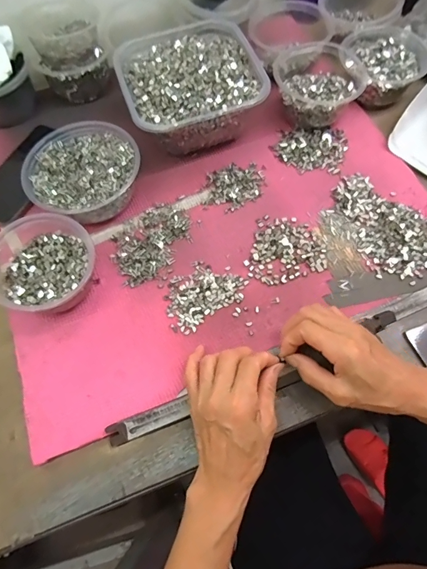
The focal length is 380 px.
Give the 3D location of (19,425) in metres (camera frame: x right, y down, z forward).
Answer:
(-0.203, 0.148, 0.398)

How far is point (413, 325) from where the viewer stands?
409mm

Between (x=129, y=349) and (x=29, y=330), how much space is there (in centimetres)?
11.6

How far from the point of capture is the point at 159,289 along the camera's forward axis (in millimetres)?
437

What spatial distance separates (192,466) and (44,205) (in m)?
0.320

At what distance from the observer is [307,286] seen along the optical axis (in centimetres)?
42.9

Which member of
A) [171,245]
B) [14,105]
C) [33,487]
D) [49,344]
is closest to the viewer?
[33,487]

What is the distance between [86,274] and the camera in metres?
0.399

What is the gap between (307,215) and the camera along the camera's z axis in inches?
18.39

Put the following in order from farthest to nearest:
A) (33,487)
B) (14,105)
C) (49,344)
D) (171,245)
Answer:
(14,105) → (171,245) → (49,344) → (33,487)

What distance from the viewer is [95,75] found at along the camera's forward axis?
1.807 ft

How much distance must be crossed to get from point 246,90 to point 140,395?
0.375m

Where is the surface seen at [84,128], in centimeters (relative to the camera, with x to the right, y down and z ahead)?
(-16.1, -19.5, 48.1)

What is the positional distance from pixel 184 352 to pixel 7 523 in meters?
0.228

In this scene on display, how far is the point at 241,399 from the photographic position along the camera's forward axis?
1.046ft

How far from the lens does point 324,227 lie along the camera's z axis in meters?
0.460

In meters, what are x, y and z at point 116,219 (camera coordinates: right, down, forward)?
(-0.122, -0.082, 0.483)

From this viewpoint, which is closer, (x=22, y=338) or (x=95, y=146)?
(x=22, y=338)

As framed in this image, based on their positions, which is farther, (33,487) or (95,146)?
(95,146)

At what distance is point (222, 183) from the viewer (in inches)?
19.31

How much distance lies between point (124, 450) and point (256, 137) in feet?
1.406

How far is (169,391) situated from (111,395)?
6.0 centimetres

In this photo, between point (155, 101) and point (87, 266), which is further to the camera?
point (155, 101)
